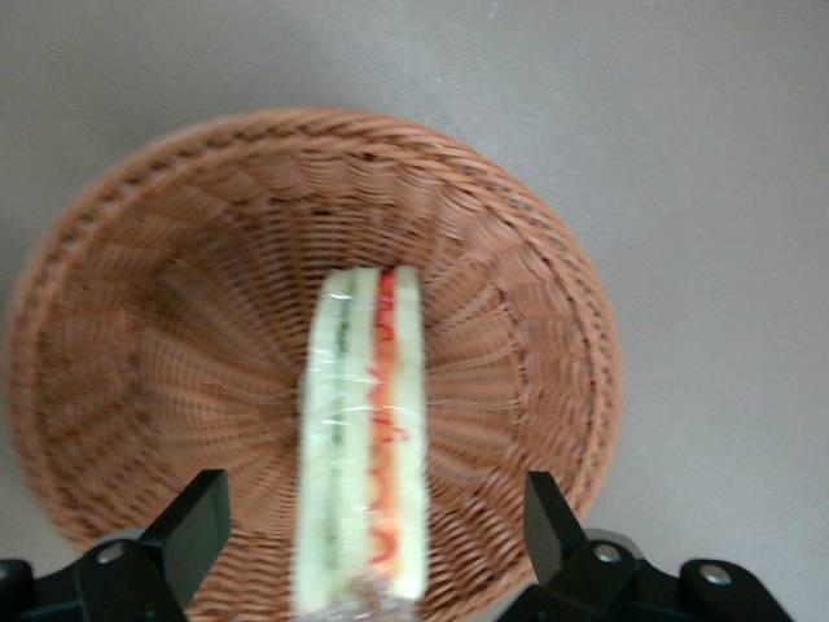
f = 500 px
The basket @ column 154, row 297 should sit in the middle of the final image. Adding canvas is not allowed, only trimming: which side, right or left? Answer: right
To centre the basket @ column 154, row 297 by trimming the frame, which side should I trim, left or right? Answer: right
